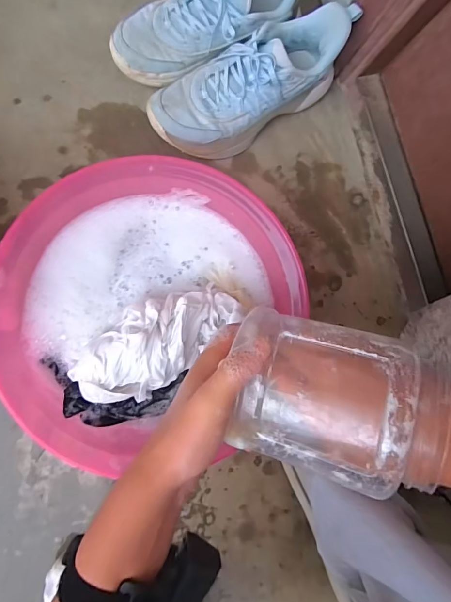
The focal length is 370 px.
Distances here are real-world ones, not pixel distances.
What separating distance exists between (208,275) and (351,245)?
23.9cm

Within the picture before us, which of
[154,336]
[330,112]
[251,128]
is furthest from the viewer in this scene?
[330,112]

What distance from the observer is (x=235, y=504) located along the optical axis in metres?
0.54

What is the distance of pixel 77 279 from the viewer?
0.43 m

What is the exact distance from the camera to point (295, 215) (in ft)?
1.82

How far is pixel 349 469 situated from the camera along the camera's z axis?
250 millimetres

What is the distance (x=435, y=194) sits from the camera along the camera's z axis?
506 mm

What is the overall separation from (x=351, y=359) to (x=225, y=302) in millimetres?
193

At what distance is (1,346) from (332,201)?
47.6 cm

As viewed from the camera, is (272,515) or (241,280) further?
(272,515)

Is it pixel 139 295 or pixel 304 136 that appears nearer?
pixel 139 295

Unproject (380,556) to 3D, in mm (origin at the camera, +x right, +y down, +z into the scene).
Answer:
(130, 214, 334)

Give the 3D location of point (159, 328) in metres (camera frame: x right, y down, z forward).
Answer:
(-0.073, 0.029, 0.412)

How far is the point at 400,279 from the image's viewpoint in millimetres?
576

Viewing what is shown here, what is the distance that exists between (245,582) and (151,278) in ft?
1.43

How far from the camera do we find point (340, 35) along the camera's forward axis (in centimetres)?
44.1

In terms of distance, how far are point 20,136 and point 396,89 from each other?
51.6cm

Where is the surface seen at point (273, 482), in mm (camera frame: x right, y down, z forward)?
(68, 254, 549)

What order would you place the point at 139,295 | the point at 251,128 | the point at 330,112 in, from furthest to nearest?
the point at 330,112
the point at 251,128
the point at 139,295

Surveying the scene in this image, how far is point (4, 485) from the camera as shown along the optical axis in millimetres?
497

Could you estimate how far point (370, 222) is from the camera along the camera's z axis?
0.57 m

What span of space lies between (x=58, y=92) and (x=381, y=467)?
56.3cm
